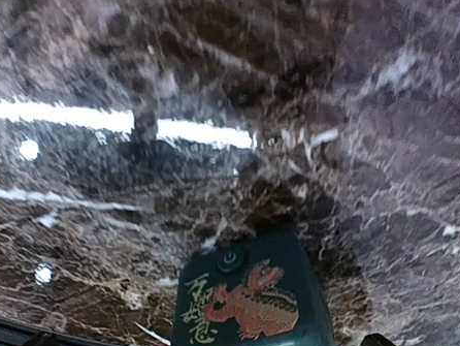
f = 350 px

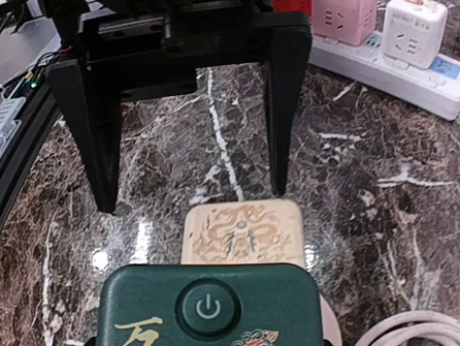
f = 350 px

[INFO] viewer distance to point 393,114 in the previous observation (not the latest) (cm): 12.6
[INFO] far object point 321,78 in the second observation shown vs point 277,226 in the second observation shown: point 321,78 in the second observation shown
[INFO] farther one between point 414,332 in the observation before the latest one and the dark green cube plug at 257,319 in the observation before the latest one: point 414,332 in the observation before the latest one
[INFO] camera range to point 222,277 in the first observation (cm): 14.0
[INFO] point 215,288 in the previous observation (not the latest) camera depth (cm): 13.7
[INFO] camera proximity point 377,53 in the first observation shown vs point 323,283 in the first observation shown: point 377,53 in the first observation shown
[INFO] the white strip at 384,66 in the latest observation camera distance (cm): 32.7
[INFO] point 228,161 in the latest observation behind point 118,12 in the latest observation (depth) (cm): 15.4
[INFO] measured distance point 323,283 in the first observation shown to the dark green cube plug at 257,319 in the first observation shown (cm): 7.2
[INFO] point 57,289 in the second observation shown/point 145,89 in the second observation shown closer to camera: point 145,89 in the second observation shown
